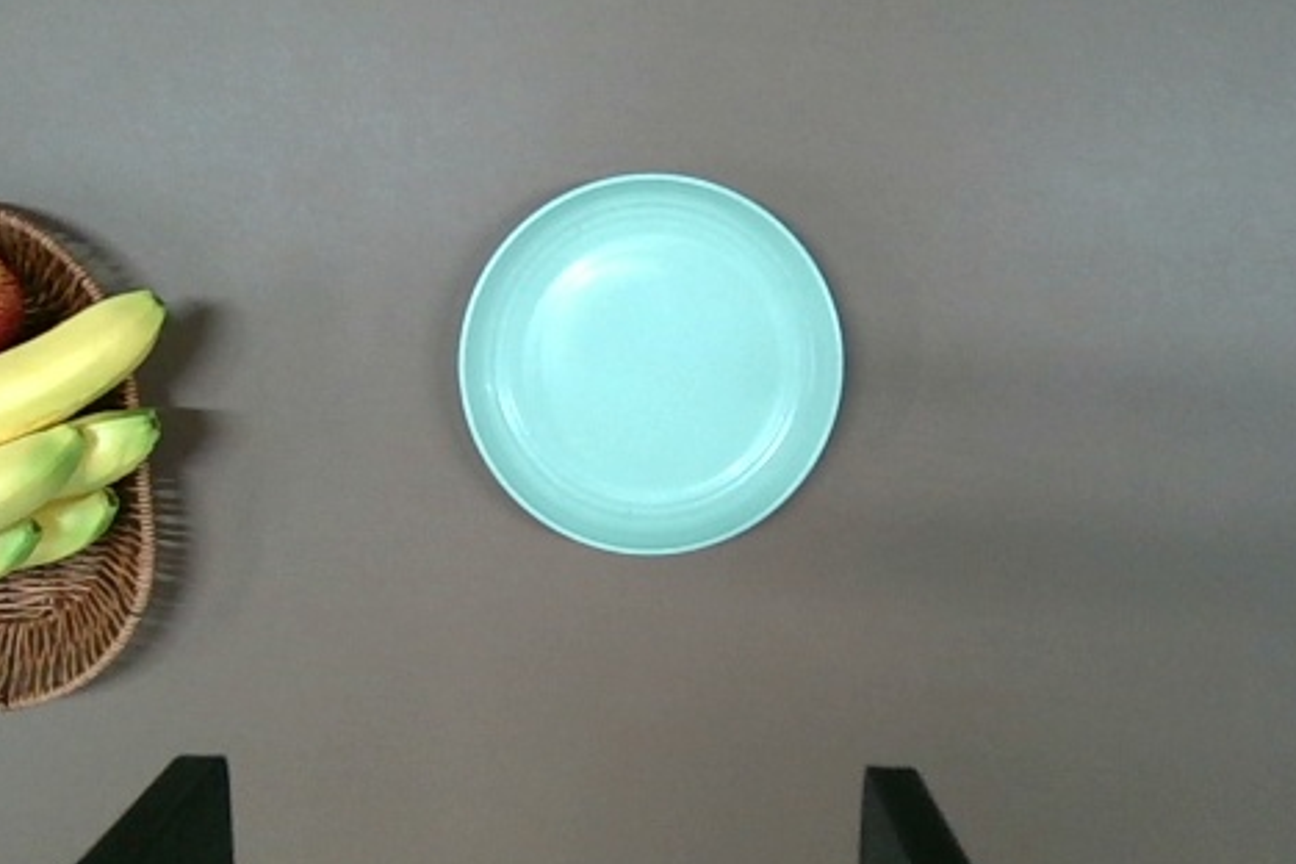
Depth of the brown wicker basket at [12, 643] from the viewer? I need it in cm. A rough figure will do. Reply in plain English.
In camera coordinates, the brown wicker basket at [12, 643] has a depth of 60 cm.
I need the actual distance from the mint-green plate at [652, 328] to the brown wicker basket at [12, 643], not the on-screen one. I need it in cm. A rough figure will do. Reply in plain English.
A straight line from the mint-green plate at [652, 328] to the brown wicker basket at [12, 643] would be 40 cm long.
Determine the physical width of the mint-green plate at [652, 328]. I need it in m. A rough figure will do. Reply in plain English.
Width-wise, the mint-green plate at [652, 328] comes in at 0.20 m.
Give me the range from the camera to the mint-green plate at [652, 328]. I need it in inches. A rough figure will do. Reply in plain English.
In this image, the depth of the mint-green plate at [652, 328] is roughly 23 in.
